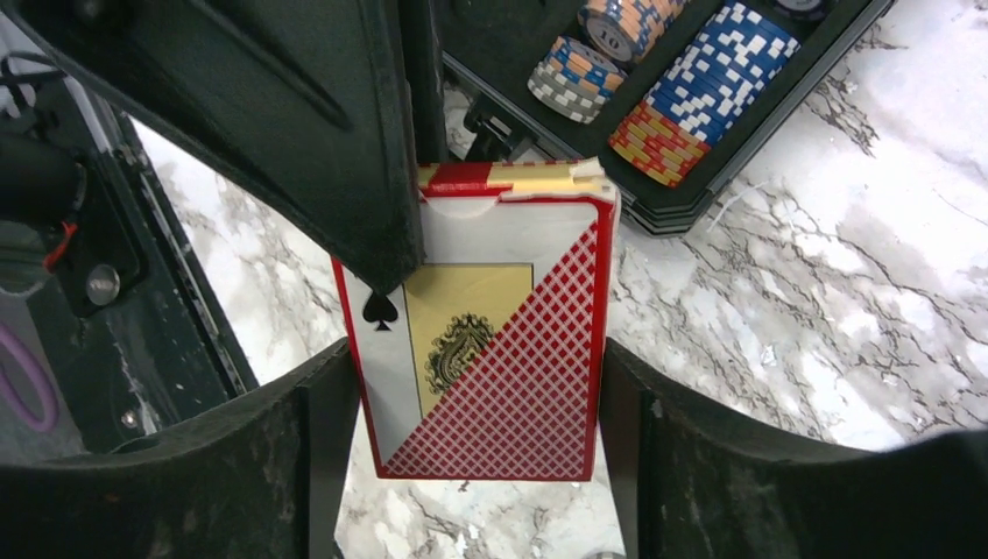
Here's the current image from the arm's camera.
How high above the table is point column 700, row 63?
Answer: About 0.066 metres.
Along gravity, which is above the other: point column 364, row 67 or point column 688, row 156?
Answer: Point column 364, row 67.
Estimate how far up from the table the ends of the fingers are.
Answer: About 0.147 metres.
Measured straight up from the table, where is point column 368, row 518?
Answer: About 0.000 metres.
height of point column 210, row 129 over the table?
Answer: About 0.213 metres.
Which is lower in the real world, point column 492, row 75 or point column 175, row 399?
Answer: Point column 175, row 399.
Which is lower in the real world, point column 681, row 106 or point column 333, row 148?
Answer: Point column 681, row 106.
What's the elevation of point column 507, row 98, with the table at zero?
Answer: About 0.054 metres.
